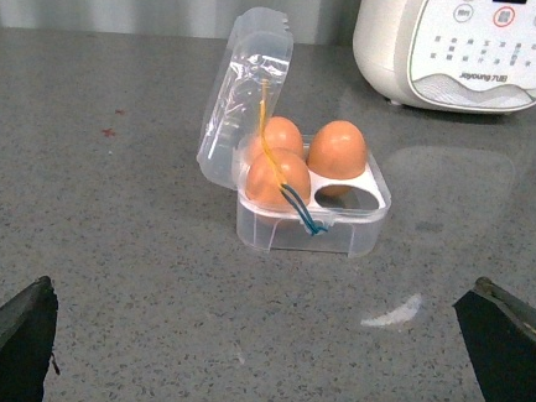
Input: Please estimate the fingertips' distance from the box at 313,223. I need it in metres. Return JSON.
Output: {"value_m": 0.206}
